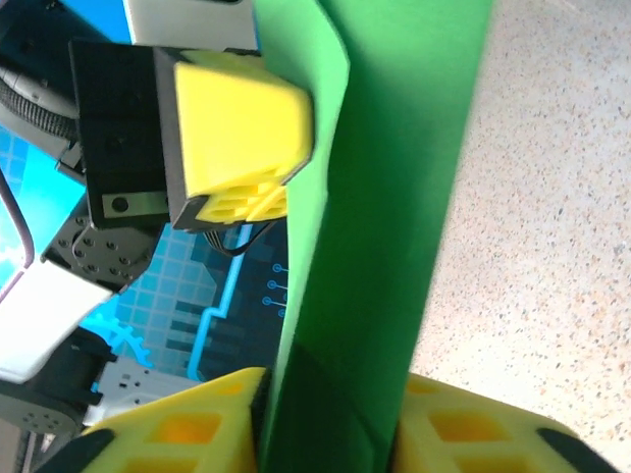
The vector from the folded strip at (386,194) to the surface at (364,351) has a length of 2.6cm.
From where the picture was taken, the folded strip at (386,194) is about 6.5cm away.
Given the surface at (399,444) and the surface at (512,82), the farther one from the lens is the surface at (512,82).
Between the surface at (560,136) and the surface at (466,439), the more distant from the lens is the surface at (560,136).
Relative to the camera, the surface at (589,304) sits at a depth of 28.5cm.
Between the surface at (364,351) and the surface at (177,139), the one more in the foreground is the surface at (364,351).
